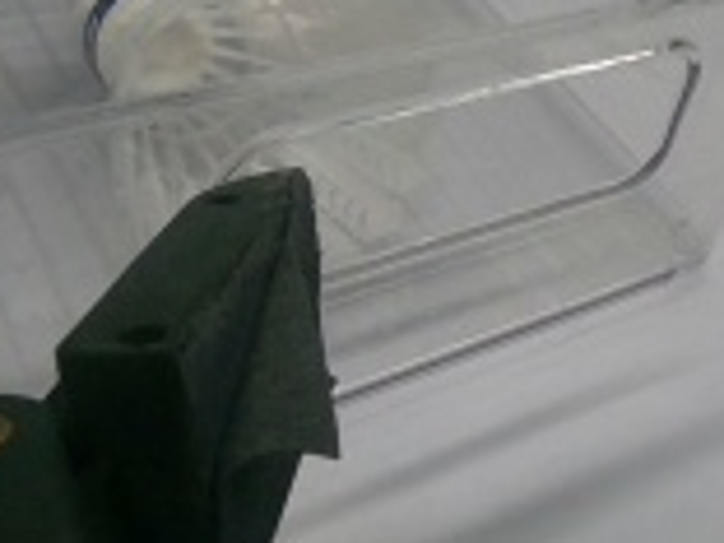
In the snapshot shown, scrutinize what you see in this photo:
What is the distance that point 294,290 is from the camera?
0.332 ft

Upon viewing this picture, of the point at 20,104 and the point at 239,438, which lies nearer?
the point at 239,438

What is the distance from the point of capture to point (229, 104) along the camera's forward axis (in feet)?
0.399

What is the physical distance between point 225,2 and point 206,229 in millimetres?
123

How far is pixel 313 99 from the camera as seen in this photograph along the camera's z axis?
0.134 metres

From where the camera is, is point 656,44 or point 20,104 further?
point 20,104

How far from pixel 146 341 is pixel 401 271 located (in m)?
0.139

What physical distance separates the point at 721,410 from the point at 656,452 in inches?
0.78

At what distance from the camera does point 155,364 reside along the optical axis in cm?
7.6

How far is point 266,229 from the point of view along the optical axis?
0.322ft

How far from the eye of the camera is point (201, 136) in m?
0.125

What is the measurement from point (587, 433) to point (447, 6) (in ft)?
0.474

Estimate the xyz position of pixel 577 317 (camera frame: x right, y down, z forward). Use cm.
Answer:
(4.6, 1.0, 21.0)

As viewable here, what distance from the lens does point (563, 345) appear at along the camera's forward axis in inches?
8.02

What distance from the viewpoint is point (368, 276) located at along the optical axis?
0.701 feet

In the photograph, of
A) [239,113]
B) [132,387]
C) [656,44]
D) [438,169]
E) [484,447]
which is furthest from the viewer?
[438,169]

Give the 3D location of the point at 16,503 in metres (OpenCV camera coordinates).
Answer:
(-0.022, 0.015, 0.070)

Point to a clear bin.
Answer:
(721,104)
